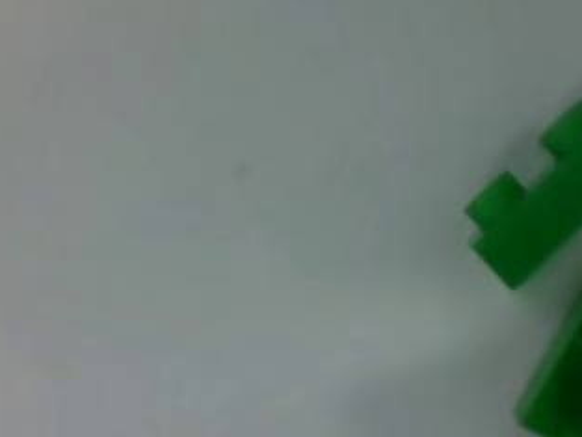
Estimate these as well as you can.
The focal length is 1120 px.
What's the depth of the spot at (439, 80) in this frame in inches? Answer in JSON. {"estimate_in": 7.0}
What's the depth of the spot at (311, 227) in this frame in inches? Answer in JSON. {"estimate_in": 7.0}
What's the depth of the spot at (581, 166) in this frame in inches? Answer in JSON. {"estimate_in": 6.4}
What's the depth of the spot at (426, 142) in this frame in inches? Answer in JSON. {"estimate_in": 7.0}
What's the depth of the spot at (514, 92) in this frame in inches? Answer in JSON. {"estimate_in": 6.9}
